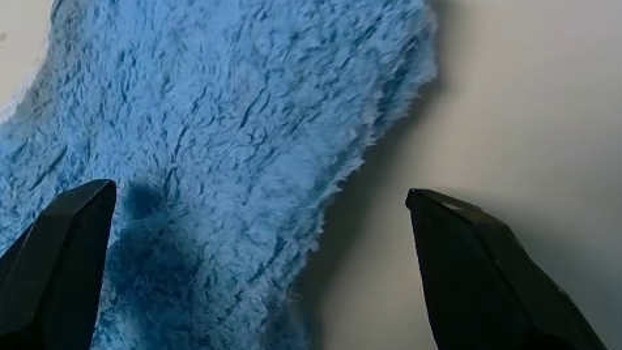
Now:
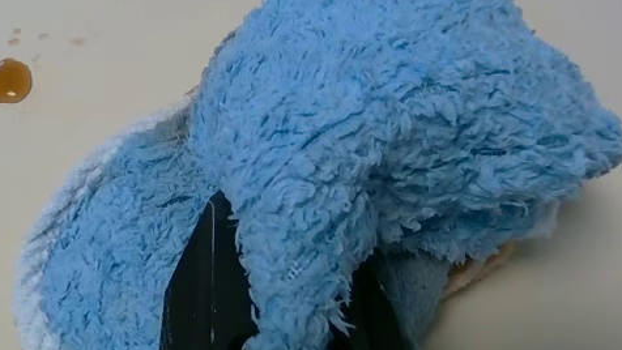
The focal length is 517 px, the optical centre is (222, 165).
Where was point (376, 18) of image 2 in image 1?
moved
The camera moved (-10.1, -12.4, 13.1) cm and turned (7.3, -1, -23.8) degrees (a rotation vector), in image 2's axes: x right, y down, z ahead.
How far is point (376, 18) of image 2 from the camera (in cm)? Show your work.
Match in image 1: it moved, so can't triangulate
Depth by eye ~ 9.3 cm
